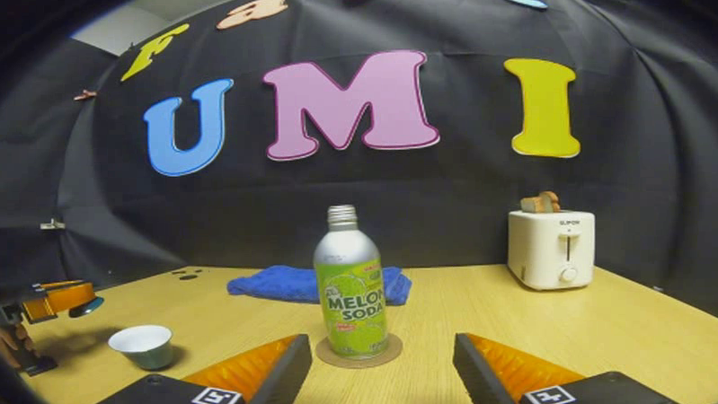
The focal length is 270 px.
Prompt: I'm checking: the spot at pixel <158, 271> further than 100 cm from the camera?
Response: no

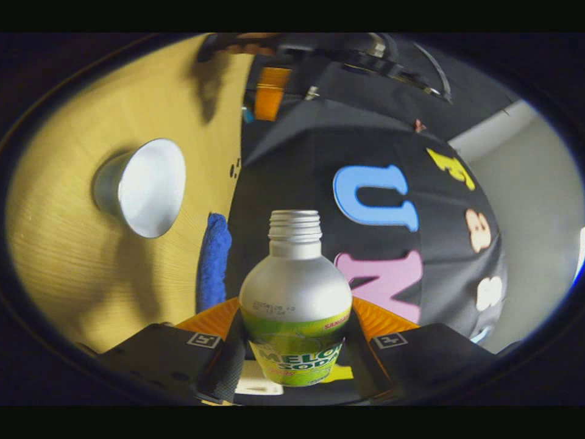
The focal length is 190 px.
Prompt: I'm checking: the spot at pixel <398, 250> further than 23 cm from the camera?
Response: yes

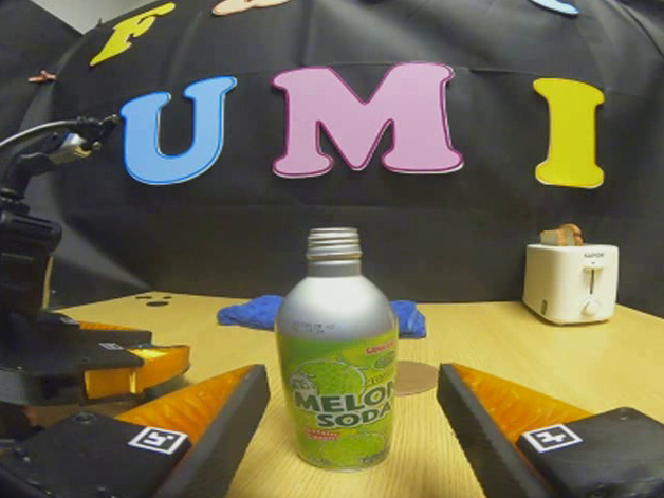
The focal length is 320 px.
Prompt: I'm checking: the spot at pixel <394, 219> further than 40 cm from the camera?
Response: yes

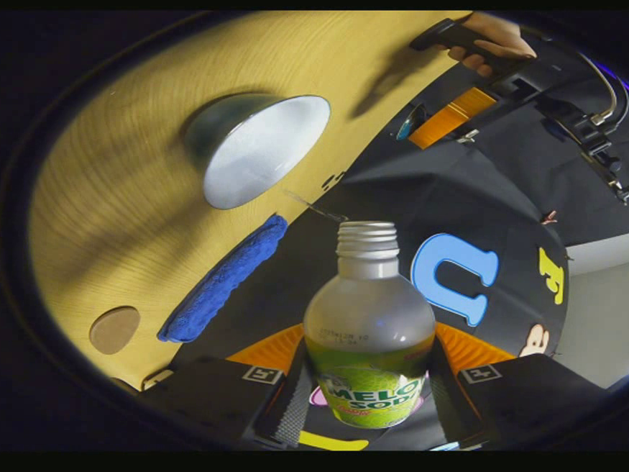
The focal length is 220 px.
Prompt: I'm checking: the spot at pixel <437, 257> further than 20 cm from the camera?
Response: yes

